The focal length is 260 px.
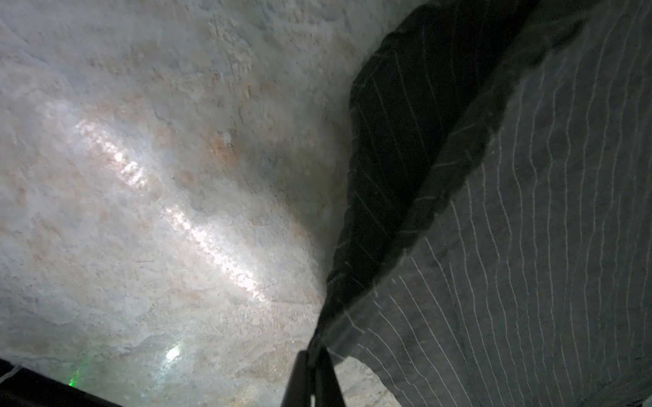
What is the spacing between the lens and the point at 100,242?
0.338ft

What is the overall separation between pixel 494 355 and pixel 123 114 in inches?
12.24

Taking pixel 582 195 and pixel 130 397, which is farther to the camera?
pixel 582 195

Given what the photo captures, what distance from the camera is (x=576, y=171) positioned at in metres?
0.165

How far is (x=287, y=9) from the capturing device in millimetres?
95

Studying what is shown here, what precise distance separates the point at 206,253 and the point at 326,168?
0.069 meters

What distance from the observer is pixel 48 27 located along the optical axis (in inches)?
2.98

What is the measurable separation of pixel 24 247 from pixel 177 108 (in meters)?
0.080

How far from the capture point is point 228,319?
0.141m

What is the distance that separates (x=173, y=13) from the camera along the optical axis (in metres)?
0.085

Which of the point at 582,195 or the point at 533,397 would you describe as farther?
the point at 533,397

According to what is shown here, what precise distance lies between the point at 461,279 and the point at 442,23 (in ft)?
0.455

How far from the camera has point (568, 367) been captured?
0.305 metres

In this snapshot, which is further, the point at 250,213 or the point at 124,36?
the point at 250,213

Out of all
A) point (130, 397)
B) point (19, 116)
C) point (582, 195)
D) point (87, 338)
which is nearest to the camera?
point (19, 116)

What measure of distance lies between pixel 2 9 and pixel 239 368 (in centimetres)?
17.8

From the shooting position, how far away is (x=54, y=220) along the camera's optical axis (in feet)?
0.310

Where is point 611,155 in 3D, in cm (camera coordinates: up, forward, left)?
(2.7, 16.8, -16.9)

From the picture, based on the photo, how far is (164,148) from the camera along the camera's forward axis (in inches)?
3.87

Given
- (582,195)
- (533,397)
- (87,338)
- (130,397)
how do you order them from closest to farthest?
(87,338) → (130,397) → (582,195) → (533,397)

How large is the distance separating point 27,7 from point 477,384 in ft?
1.183

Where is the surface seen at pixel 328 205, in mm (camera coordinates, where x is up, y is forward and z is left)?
(-1, 133, -1)

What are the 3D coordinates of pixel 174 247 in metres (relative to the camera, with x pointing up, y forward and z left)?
(-0.019, 0.115, 0.070)
